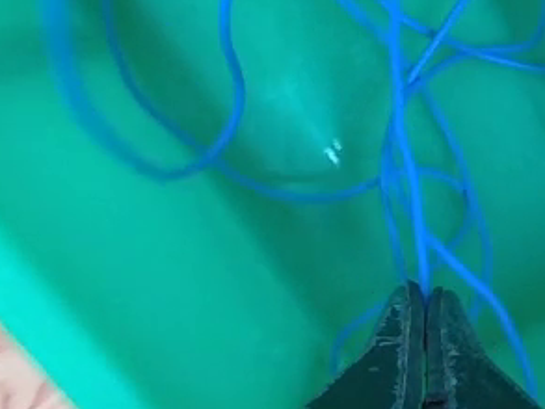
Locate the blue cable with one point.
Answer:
(415, 212)

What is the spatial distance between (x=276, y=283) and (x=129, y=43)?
0.207 ft

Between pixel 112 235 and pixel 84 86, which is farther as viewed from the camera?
pixel 84 86

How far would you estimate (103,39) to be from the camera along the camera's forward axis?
18.5cm

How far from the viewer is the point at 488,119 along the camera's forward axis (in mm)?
180

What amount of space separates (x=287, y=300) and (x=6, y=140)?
0.248 ft

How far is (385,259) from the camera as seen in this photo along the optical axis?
0.634ft

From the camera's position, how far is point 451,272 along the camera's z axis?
0.623 feet

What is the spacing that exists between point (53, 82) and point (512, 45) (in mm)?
95

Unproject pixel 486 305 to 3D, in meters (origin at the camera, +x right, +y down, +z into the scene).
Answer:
(0.051, 0.024, 0.188)

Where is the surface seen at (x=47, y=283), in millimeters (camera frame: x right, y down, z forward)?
(-31, 11, 124)

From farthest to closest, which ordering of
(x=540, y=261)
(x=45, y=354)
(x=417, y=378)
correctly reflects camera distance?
(x=540, y=261), (x=45, y=354), (x=417, y=378)

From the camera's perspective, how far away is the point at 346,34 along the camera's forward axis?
0.181 metres

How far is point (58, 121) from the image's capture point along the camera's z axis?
0.498ft

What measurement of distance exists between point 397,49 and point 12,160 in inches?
3.39

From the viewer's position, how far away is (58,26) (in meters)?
0.173

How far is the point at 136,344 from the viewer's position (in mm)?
132

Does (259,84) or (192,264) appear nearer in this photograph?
(192,264)
